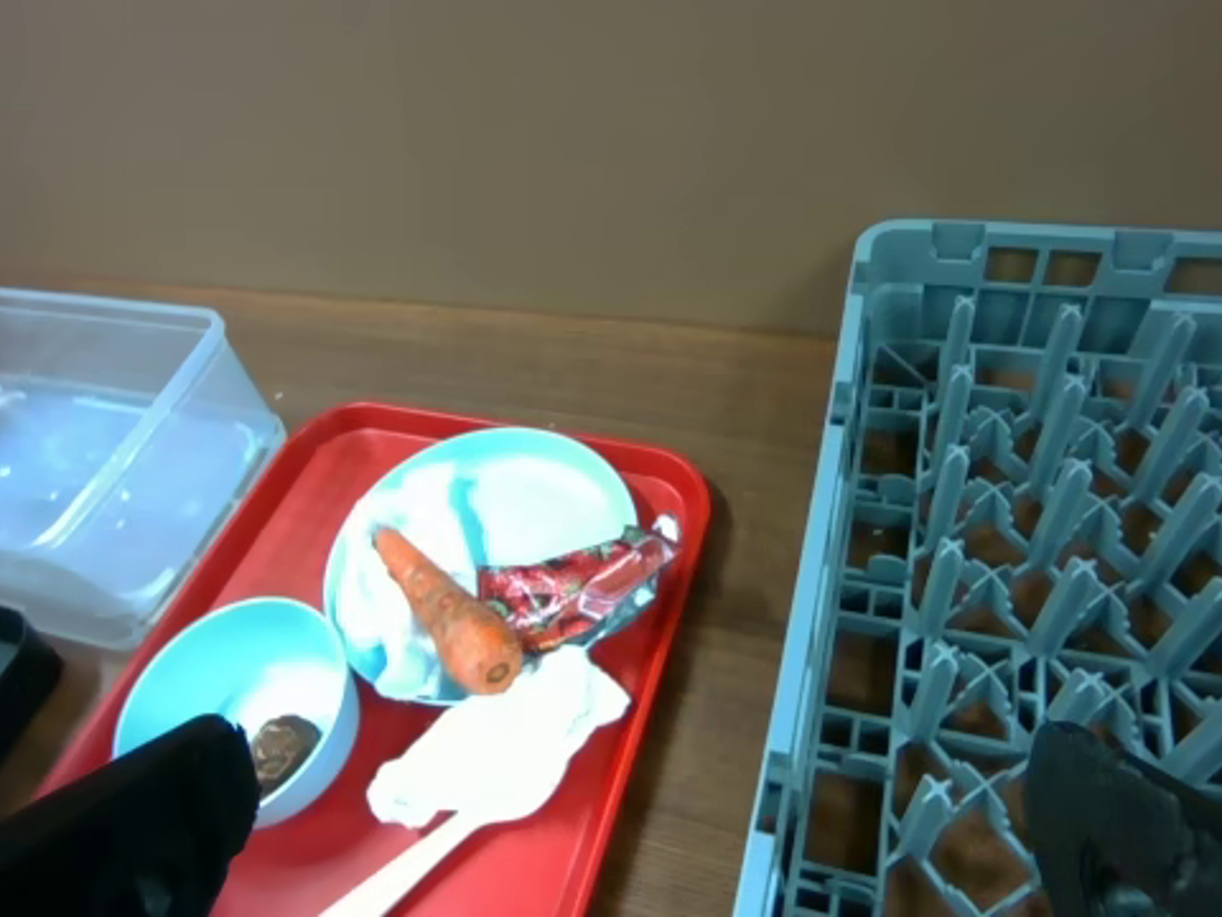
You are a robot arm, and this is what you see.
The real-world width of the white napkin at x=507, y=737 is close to 4.8cm.
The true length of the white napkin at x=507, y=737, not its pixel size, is 12.4cm.
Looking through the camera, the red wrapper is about 43.1cm away.
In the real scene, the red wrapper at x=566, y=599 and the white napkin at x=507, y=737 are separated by 7.5cm, point to point.
